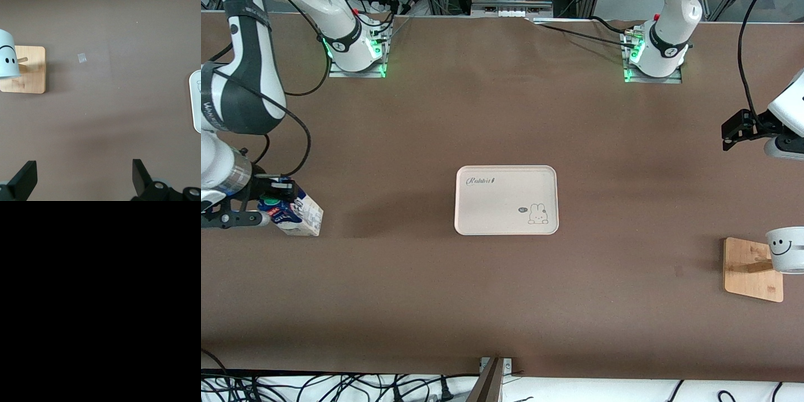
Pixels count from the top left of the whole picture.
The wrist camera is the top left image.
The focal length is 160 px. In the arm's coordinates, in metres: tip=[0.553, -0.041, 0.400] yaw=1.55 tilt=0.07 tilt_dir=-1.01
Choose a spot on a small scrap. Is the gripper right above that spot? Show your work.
Small scrap: at (81, 58)
Going straight down, the gripper lands at: (99, 105)
Gap right in the picture ≈ -0.057 m
Gap up in the picture ≈ 0.162 m
Picture right, in the arm's axes = (cos(yaw), sin(yaw)) = (cos(1.55), sin(1.55)) = (0.021, 1.000)
Picture up, in the arm's axes = (-sin(yaw), cos(yaw)) = (-1.000, 0.021)
Move = gap right · picture right + gap up · picture up = -0.057 · (0.021, 1.000) + 0.162 · (-1.000, 0.021) = (-0.163, -0.054) m
Target = tip + move = (0.553, -0.041) + (-0.163, -0.054) = (0.390, -0.095) m
Length of the move = √((-0.163)² + (-0.054)²) = 0.172 m
Lined up (within 0.02 m)? 0.172 ≥ 0.02, so no
